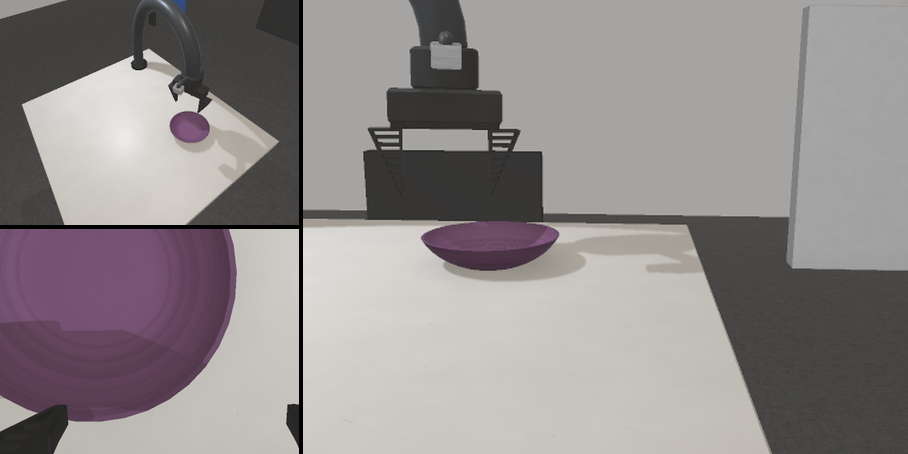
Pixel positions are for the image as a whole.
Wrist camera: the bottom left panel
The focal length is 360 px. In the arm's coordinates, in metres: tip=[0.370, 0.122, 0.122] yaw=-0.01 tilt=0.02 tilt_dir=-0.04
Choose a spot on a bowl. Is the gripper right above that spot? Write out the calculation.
Bowl: pixel (85, 272)
Going straight down, the gripper lands at: (175, 376)
Gap right in the image ≈ -0.051 m
Gap up in the image ≈ 0.053 m
Image right, in the arm's axes = (cos(yaw), sin(yaw)) = (cos(-0.01), sin(-0.01)) = (1.000, -0.010)
Image up, in the arm's axes = (-sin(yaw), cos(yaw)) = (0.010, 1.000)
Move = gap right × image right + gap up × image up = -0.051 × (1.000, -0.010) + 0.053 × (0.010, 1.000) = (-0.050, 0.054) m
Goal = tip + move = (0.370, 0.122) + (-0.050, 0.054) = (0.320, 0.176) m
Distance to move = √((-0.050)² + 0.054²) = 0.074 m
Lined up (within 0.02 m)? 0.074 ≥ 0.02, so no
